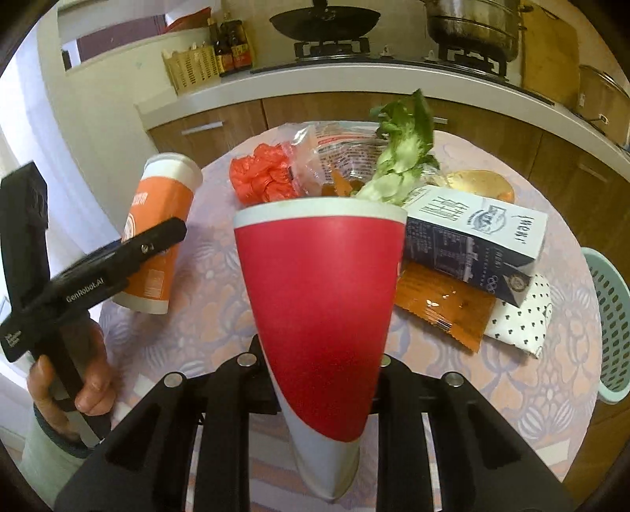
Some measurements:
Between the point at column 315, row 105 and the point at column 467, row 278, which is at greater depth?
the point at column 315, row 105
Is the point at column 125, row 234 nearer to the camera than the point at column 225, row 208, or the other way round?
the point at column 125, row 234
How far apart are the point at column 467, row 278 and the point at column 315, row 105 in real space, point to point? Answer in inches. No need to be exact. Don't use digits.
seventeen inches
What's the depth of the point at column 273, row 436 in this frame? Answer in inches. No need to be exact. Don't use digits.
five inches
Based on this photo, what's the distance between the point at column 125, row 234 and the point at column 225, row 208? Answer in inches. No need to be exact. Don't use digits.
five inches
